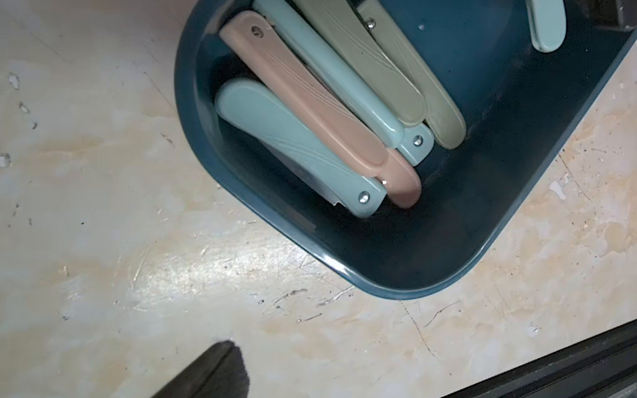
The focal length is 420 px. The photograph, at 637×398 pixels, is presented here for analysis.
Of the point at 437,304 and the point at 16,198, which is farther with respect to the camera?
the point at 437,304

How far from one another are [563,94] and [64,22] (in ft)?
0.789

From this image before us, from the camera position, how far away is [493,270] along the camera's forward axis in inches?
11.59

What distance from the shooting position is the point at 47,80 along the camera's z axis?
20.6 centimetres

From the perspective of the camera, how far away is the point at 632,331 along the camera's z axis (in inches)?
13.89

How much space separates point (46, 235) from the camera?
224 mm

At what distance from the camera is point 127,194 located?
0.739ft

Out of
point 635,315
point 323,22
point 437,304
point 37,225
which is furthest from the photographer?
point 635,315

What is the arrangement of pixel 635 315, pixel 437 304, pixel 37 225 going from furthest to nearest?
pixel 635 315
pixel 437 304
pixel 37 225

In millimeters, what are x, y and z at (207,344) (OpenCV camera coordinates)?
(-52, 68, 256)

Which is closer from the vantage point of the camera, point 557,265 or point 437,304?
point 437,304

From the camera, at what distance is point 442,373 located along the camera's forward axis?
306 millimetres

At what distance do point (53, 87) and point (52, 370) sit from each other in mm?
119

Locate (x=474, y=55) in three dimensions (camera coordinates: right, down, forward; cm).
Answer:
(9.5, -8.3, 24.0)

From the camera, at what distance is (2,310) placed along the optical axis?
0.229 meters

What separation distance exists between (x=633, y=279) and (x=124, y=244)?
0.391 meters

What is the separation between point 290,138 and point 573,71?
0.543 ft

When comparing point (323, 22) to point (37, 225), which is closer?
point (323, 22)

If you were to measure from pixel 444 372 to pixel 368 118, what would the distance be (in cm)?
19.1

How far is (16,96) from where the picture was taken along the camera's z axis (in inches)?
8.09

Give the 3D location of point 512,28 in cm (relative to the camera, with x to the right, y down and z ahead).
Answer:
(12.2, -10.2, 24.0)

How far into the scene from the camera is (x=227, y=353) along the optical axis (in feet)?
0.385

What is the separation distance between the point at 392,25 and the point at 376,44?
0.060 ft
